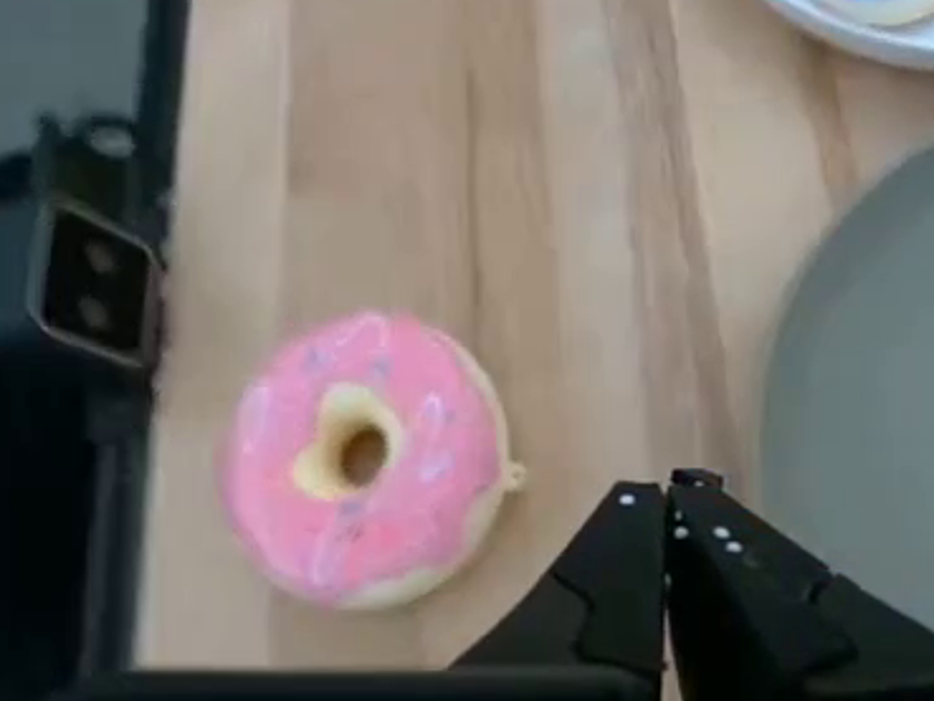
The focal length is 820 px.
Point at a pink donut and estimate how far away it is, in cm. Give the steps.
Pixel: (360, 537)
Edge pixels: (261, 568), (473, 356)
Size in the image = sqrt((473 - 261)**2 + (568 - 356)**2) = 300 px
Actual size ~ 7.8 cm
Depth = focal length * actual size / size in the image = 820 * 7.8 / 300 = 21.3 cm
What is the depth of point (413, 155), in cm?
27.9
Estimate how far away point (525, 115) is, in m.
0.274
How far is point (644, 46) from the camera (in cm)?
27.3
